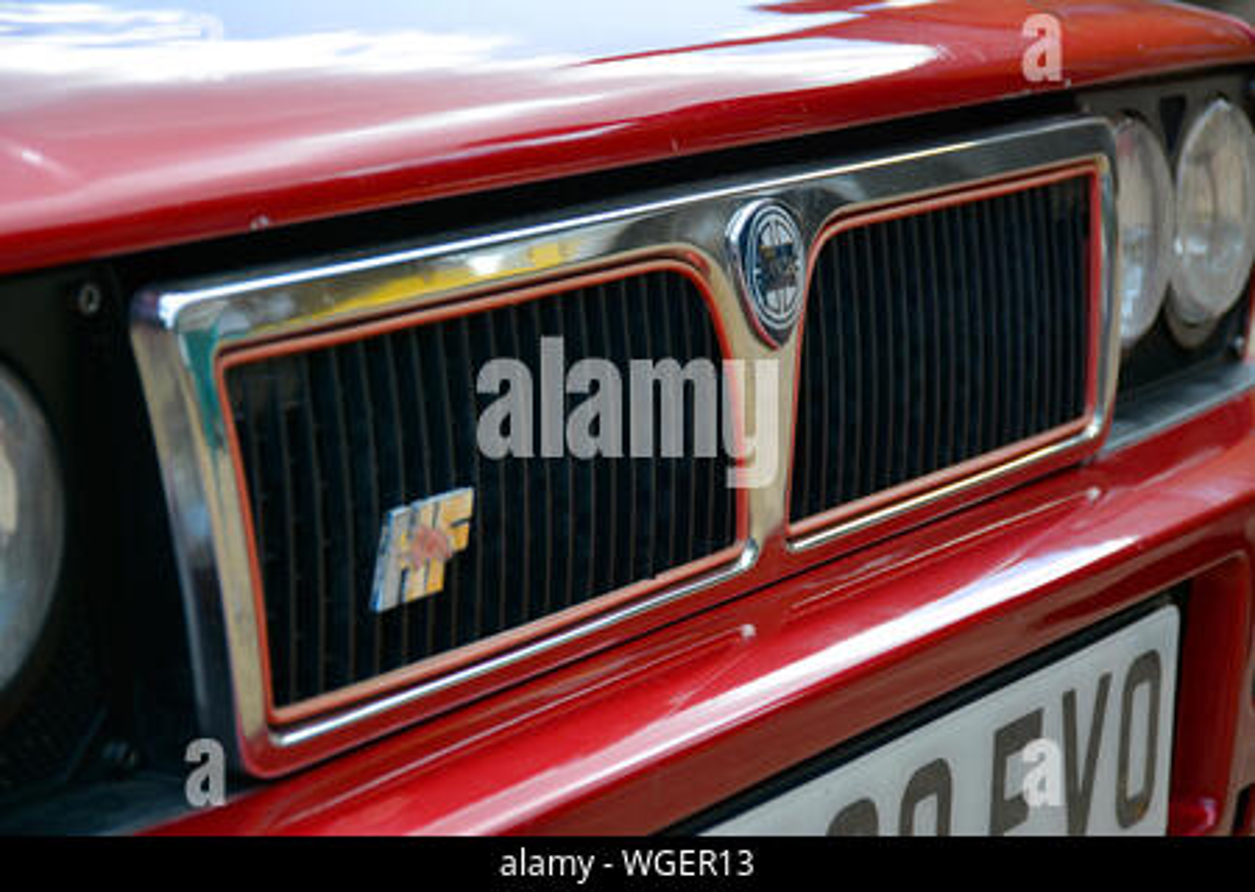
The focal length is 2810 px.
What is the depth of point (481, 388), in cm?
126.4
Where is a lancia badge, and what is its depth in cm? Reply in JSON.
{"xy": [771, 268], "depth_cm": 136.4}
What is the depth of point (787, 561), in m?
1.430
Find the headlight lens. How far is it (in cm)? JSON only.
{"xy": [1142, 227], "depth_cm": 168.1}
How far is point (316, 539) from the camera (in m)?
1.208
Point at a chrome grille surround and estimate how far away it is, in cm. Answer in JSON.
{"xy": [542, 260], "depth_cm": 127.3}
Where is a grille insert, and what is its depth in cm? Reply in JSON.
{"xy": [428, 444], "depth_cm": 124.5}
